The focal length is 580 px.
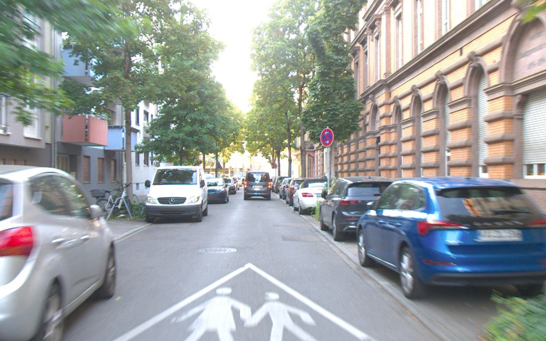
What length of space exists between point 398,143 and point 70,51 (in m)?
15.4

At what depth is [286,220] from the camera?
20023mm

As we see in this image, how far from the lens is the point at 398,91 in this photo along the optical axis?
26.9 m

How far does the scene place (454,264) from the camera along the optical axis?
6.57 m

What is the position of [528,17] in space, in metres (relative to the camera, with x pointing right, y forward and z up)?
(2.47, 5.61, 1.41)

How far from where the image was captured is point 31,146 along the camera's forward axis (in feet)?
66.4

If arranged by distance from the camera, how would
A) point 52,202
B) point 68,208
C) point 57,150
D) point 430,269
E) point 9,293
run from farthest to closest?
point 57,150
point 430,269
point 68,208
point 52,202
point 9,293

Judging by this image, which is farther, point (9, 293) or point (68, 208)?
point (68, 208)

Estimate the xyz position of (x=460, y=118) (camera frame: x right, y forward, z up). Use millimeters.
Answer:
(6079, 18790, 1593)

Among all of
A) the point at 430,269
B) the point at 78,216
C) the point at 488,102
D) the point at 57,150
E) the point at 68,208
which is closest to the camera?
the point at 68,208

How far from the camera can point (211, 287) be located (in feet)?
25.9

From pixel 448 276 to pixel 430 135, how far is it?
16.0 meters

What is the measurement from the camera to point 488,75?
54.0 feet

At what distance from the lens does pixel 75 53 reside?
2048cm

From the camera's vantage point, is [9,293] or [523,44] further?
[523,44]

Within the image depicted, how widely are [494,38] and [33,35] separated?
13.3 meters

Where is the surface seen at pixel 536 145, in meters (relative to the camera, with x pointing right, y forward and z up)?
(6.70, 14.72, 0.61)

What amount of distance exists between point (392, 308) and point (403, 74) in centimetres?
2027

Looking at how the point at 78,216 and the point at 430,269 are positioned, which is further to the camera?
the point at 430,269

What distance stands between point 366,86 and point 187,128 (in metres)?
11.2

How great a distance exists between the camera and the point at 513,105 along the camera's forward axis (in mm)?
15458

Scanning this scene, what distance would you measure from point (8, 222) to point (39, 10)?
9.07 ft

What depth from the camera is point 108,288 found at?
7100mm
